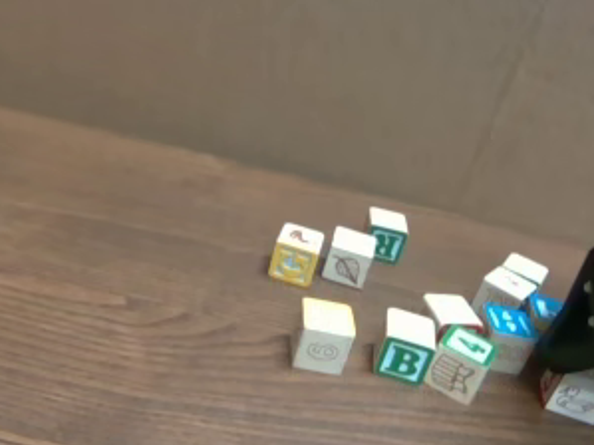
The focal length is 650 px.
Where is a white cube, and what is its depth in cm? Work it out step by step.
Pixel: (348, 261)
Endpoints: (341, 284), (357, 232)
Apparent span = sqrt((357 - 341)^2 + (284 - 232)^2) = 54 px
True span: about 3.9 cm
Depth = focal length * true span / apparent span = 650 * 3.9 / 54 = 46.9 cm
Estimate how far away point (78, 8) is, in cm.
61.1
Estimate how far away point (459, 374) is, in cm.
37.9
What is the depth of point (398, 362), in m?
0.385
